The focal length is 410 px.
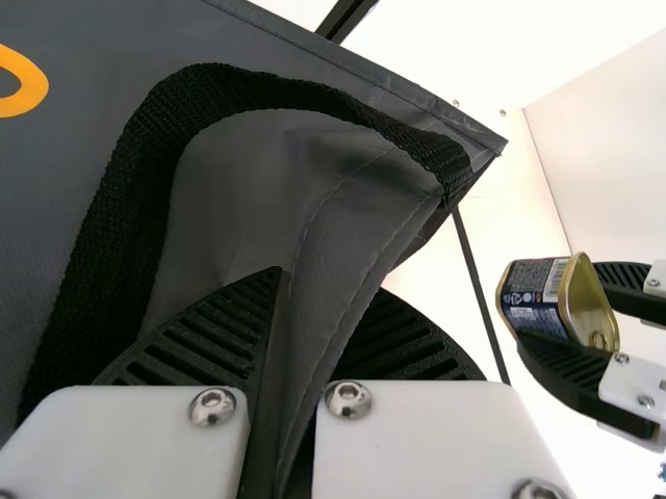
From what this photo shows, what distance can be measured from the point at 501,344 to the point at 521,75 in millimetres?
412

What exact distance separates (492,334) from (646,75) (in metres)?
0.465

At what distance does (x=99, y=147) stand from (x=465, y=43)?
48.2cm

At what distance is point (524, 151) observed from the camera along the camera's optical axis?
71.2 centimetres

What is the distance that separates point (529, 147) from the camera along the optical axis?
0.726 meters

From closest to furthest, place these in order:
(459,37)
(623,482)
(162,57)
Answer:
(162,57) → (459,37) → (623,482)

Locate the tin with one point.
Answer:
(536, 295)

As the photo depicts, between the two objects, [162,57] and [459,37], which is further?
[459,37]

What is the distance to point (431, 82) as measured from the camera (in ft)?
1.911

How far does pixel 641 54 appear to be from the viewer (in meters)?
0.611

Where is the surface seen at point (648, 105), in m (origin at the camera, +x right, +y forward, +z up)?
(0.476, 0.606, 0.208)

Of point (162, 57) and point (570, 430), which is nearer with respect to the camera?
point (162, 57)

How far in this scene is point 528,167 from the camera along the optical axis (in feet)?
2.305

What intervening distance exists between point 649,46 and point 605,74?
0.202 feet

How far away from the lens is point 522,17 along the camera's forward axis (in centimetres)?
48.5

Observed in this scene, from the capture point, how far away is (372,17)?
42.3 centimetres

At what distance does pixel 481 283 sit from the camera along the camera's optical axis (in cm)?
53.6

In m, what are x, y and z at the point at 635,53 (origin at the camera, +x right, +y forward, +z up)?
(0.463, 0.617, 0.291)
